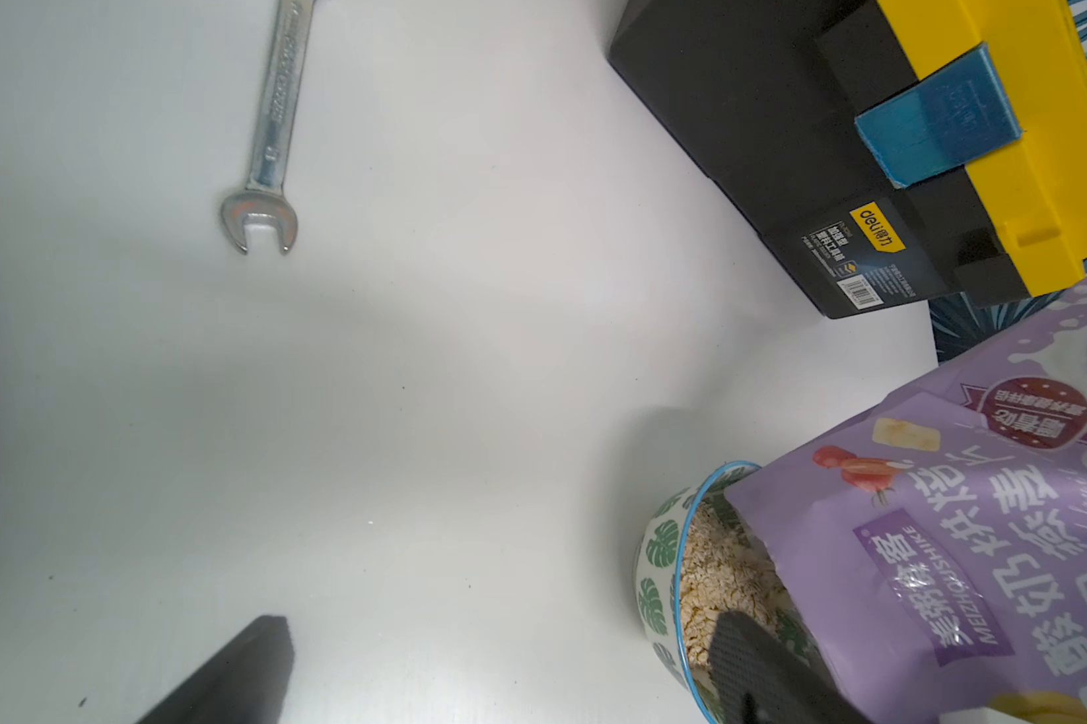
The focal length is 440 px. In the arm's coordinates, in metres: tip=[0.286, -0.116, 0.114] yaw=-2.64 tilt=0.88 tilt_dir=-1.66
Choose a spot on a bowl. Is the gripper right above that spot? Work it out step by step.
Bowl: pixel (660, 556)
Where the gripper would land: (359, 565)
Error right in the image ≈ 0.127 m
Error up in the image ≈ -0.001 m
Image right, in the arm's axes = (cos(yaw), sin(yaw)) = (cos(-2.64), sin(-2.64)) = (-0.877, -0.481)
Image up, in the arm's axes = (-sin(yaw), cos(yaw)) = (0.481, -0.877)
Move = error right × image right + error up × image up = 0.127 × (-0.877, -0.481) + (-0.001) × (0.481, -0.877) = (-0.112, -0.060) m
New position = tip + move = (0.286, -0.116) + (-0.112, -0.060) = (0.174, -0.176) m
Distance to move = √((-0.112)² + (-0.060)²) = 0.127 m
Lined up (within 0.02 m)? 0.127 ≥ 0.02, so no
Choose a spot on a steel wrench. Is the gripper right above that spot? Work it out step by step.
Steel wrench: pixel (255, 206)
Where the gripper would land: (359, 565)
Error right in the image ≈ -0.050 m
Error up in the image ≈ 0.129 m
Image right, in the arm's axes = (cos(yaw), sin(yaw)) = (cos(-2.64), sin(-2.64)) = (-0.877, -0.481)
Image up, in the arm's axes = (-sin(yaw), cos(yaw)) = (0.481, -0.877)
Move = error right × image right + error up × image up = -0.050 × (-0.877, -0.481) + 0.129 × (0.481, -0.877) = (0.106, -0.089) m
New position = tip + move = (0.286, -0.116) + (0.106, -0.089) = (0.392, -0.205) m
Distance to move = √(0.106² + (-0.089)²) = 0.138 m
Lined up (within 0.02 m)? 0.138 ≥ 0.02, so no
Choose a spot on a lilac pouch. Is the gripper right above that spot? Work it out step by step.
Lilac pouch: pixel (942, 525)
Where the gripper would land: (359, 565)
Error right in the image ≈ 0.203 m
Error up in the image ≈ 0.013 m
Image right, in the arm's axes = (cos(yaw), sin(yaw)) = (cos(-2.64), sin(-2.64)) = (-0.877, -0.481)
Image up, in the arm's axes = (-sin(yaw), cos(yaw)) = (0.481, -0.877)
Move = error right × image right + error up × image up = 0.203 × (-0.877, -0.481) + 0.013 × (0.481, -0.877) = (-0.172, -0.109) m
New position = tip + move = (0.286, -0.116) + (-0.172, -0.109) = (0.114, -0.225) m
Distance to move = √((-0.172)² + (-0.109)²) = 0.204 m
Lined up (within 0.02 m)? 0.204 ≥ 0.02, so no
